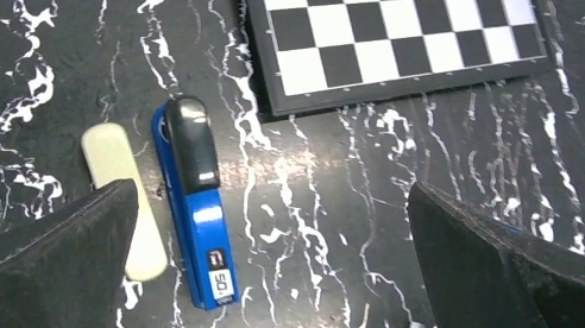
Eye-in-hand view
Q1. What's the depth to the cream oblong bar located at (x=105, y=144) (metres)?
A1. 0.291 m

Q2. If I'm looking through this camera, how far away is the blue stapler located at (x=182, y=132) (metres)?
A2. 0.301 m

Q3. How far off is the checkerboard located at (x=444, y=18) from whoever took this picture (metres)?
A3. 0.433 m

